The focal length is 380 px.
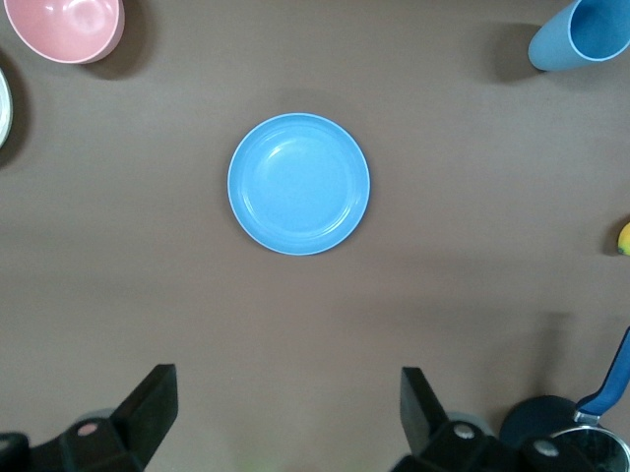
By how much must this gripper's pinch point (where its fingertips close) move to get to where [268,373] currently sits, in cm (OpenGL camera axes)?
(-6.9, -16.0, -45.2)

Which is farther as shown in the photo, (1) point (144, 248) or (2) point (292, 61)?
(1) point (144, 248)

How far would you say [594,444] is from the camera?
560 mm

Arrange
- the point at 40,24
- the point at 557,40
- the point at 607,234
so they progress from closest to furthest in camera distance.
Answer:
1. the point at 557,40
2. the point at 40,24
3. the point at 607,234

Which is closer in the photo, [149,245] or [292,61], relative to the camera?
[292,61]

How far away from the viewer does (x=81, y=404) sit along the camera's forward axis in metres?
0.624

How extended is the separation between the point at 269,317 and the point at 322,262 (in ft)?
0.399

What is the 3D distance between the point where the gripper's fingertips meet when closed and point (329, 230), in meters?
0.402

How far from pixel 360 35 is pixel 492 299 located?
0.437 m

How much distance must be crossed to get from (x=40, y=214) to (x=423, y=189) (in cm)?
56.7

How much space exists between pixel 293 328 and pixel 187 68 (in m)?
0.411

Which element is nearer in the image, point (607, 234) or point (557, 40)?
point (557, 40)

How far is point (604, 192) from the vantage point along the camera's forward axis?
1.843 ft

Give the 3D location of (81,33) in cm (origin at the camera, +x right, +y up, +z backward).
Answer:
(-31.5, 27.2, -50.3)

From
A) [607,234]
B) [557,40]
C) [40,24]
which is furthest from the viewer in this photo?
[607,234]

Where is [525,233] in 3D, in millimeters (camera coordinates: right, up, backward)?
(314, 6, -573)

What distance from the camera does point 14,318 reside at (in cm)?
59.2

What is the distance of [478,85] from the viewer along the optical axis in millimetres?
530

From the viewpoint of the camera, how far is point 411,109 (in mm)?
536

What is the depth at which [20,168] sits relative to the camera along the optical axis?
54.6 cm

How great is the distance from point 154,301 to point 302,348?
0.799 ft

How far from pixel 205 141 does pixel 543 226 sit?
51.7cm

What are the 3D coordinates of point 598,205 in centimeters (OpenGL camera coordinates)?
(42.2, 4.9, -56.6)

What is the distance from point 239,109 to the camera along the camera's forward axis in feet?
1.749

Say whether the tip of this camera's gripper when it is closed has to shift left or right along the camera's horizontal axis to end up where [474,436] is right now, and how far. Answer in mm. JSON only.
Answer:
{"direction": "right", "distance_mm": 53}

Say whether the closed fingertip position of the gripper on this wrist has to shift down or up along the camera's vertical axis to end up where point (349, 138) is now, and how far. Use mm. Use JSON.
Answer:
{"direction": "up", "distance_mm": 196}

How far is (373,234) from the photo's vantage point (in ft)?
1.875
